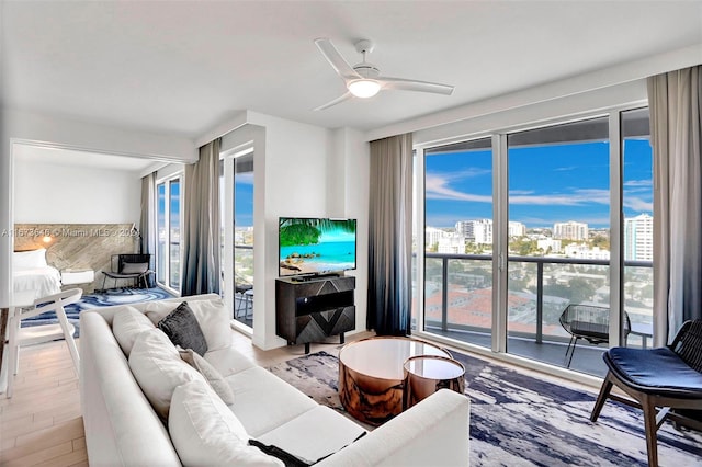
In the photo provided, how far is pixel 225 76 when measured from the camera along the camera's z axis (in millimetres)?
2785

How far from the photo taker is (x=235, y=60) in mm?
2518

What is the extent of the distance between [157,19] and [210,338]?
2.06 metres

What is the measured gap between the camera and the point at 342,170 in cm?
422

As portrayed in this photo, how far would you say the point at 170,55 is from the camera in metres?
2.45

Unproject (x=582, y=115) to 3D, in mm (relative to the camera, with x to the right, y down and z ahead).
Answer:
(1970, -1001, 2947)

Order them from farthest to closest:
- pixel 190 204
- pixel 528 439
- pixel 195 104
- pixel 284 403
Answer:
pixel 190 204 > pixel 195 104 > pixel 528 439 > pixel 284 403

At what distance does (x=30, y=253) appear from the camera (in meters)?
5.89

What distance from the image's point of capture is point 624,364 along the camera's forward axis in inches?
83.4

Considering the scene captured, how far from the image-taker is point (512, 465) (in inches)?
74.9

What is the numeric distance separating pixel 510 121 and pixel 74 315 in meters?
6.06

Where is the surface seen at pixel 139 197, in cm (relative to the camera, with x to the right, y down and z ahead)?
(-465, -79, 765)

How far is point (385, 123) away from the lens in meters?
4.07

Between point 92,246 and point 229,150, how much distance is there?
15.1 ft

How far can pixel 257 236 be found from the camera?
12.5 ft

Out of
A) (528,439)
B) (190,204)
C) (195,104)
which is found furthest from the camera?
(190,204)

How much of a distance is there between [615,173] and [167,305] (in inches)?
143

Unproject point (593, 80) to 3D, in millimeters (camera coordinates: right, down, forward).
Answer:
(1885, -1187, 2693)

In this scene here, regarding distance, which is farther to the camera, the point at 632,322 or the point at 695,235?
the point at 632,322

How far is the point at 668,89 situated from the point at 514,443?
2633 mm

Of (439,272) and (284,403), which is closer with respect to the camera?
(284,403)

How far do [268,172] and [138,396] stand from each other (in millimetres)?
2834

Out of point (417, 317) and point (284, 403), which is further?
point (417, 317)
